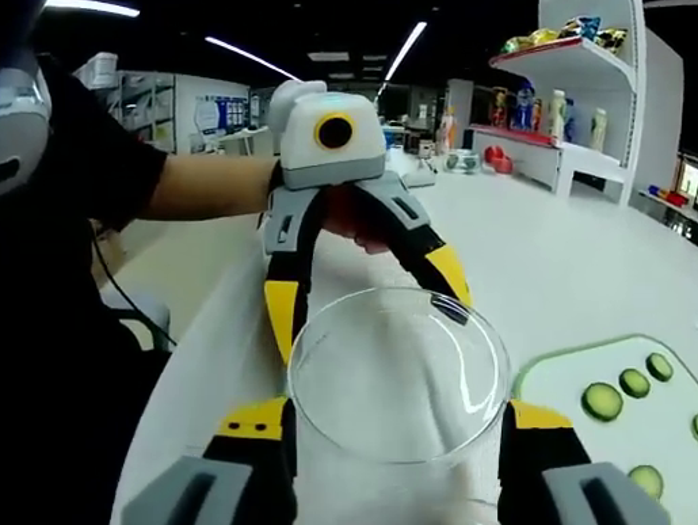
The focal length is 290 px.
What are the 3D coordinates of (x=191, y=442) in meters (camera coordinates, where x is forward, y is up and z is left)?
(0.128, -0.106, 0.100)

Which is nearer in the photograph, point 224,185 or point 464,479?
point 464,479

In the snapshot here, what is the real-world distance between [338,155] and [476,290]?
18.2 cm

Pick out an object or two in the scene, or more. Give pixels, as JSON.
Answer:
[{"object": "round glass lid", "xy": [399, 373]}]

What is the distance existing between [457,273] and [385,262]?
152 mm

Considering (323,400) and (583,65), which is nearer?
(323,400)

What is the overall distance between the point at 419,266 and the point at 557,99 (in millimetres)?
908

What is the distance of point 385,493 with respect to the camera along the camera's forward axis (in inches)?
4.23

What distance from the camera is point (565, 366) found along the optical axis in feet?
0.505

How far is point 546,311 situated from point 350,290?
191 mm

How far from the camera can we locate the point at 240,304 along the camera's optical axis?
0.253 meters

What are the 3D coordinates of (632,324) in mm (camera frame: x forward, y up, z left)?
(180, -66, -288)

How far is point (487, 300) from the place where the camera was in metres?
0.245

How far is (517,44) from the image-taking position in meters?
0.834

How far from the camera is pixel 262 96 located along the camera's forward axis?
6.317 metres

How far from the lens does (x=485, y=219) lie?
1.470 feet

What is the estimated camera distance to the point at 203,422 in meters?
0.143

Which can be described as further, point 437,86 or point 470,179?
point 437,86
